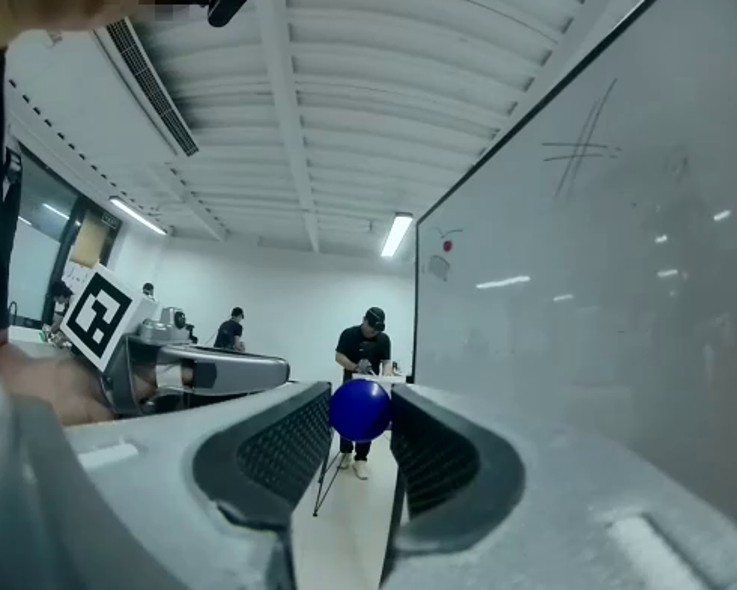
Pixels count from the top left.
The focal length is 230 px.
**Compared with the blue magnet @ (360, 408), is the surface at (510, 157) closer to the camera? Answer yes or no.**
no

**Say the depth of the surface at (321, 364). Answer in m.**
around 3.59 m

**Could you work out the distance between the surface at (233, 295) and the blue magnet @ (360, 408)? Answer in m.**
around 4.20 m

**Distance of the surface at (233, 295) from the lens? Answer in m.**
around 3.60 m

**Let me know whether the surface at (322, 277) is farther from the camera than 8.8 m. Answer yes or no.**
no

